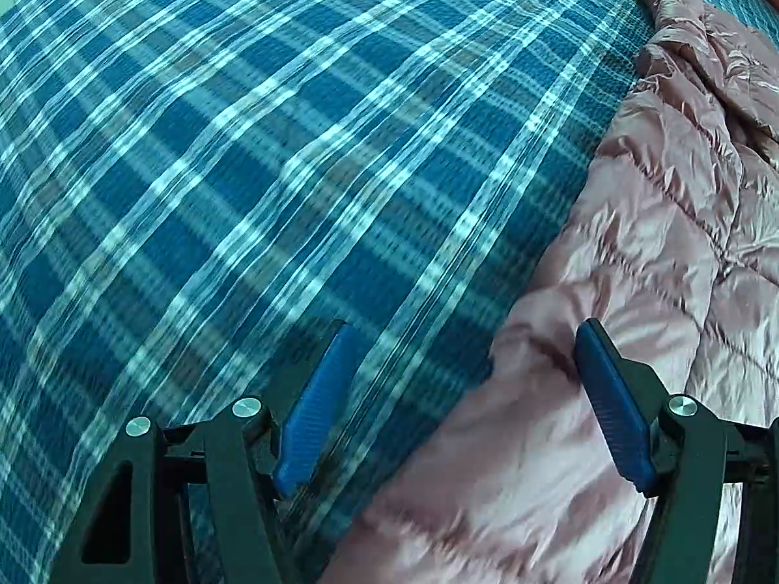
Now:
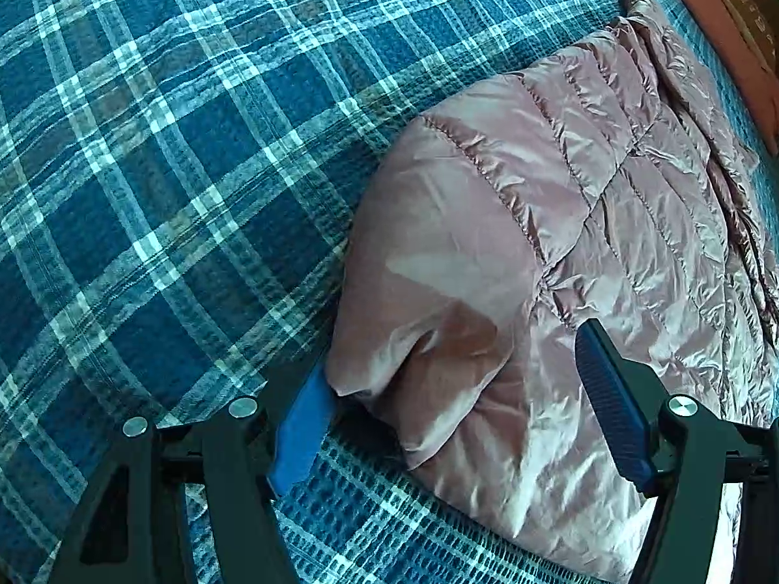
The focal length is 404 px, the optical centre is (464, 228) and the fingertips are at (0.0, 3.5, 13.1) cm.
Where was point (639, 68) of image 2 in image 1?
[698, 124]
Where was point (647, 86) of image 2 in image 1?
[718, 147]
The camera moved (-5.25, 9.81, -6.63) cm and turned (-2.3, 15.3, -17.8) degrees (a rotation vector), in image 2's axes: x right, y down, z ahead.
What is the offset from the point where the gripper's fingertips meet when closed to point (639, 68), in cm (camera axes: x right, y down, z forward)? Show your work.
Match in image 1: (698, 124)
Lens distortion: too large to triangulate
Depth by eye ≈ 28.3 cm
Right of the camera ≈ 14.0 cm
Down from the camera ≈ -12.9 cm
From the fingertips = (right, down, depth) - fingertips = (14.0, -12.9, 28.3) - (0.0, 3.5, 13.1) = (14.0, -16.4, 15.2) cm
Between the fingers? no
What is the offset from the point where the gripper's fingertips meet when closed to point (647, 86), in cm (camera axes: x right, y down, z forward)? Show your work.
Match in image 1: (718, 147)
Lens distortion: too large to triangulate
Depth by eye ≈ 28.1 cm
Right of the camera ≈ 14.4 cm
Down from the camera ≈ -11.2 cm
From the fingertips = (right, down, depth) - fingertips = (14.4, -11.2, 28.1) - (0.0, 3.5, 13.1) = (14.4, -14.7, 15.0) cm
Between the fingers? no
